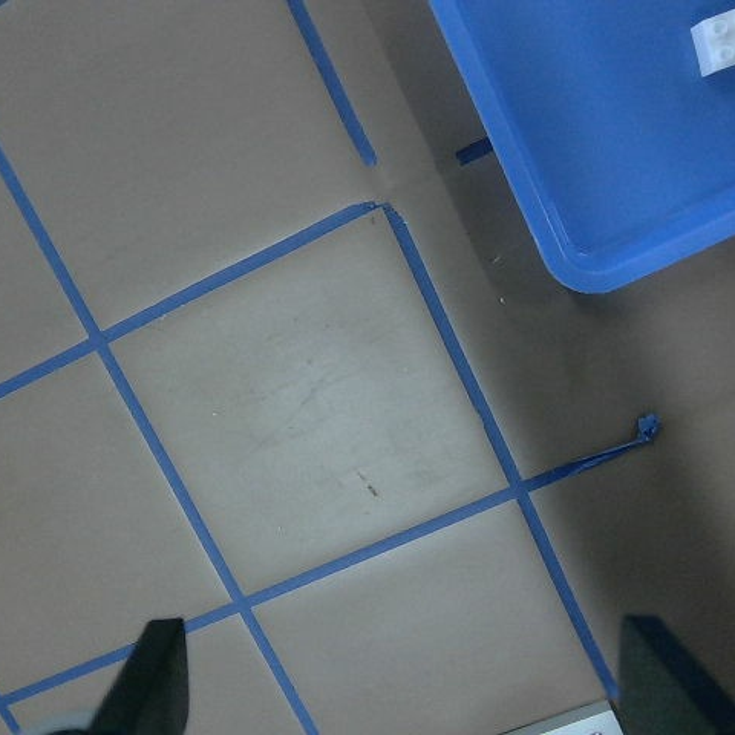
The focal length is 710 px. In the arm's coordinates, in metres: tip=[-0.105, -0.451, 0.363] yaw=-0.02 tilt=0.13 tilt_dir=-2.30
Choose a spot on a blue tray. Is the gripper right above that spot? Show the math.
Blue tray: at (639, 161)
Where the gripper would land: (411, 344)
Error right in the picture ≈ 0.153 m
Error up in the picture ≈ 0.128 m
Picture right, in the arm's axes = (cos(yaw), sin(yaw)) = (cos(-0.02), sin(-0.02)) = (1.000, -0.020)
Picture up, in the arm's axes = (-sin(yaw), cos(yaw)) = (0.020, 1.000)
Move = error right · picture right + error up · picture up = 0.153 · (1.000, -0.020) + 0.128 · (0.020, 1.000) = (0.156, 0.125) m
Goal = tip + move = (-0.105, -0.451) + (0.156, 0.125) = (0.051, -0.326) m
Distance to move = √(0.156² + 0.125²) = 0.200 m
Lined up (within 0.02 m)? 0.200 ≥ 0.02, so no
